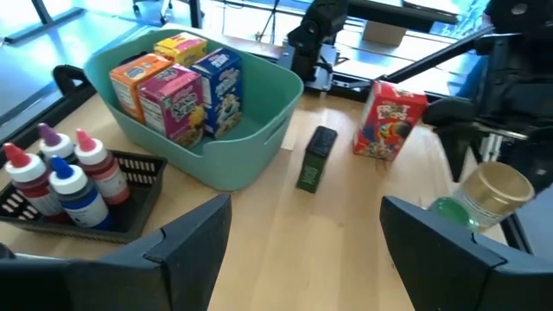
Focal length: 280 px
Distance of the black tray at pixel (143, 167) from the gripper fingertips?
~32.1 centimetres

Distance of the gold lid at pixel (496, 186) from the gripper fingertips?
~32.5 centimetres

Distance of the white lid at pixel (23, 174) from the gripper fingertips?
~30.9 centimetres

Distance of the white cap at pixel (66, 186) from the gripper fingertips?
~27.0 centimetres

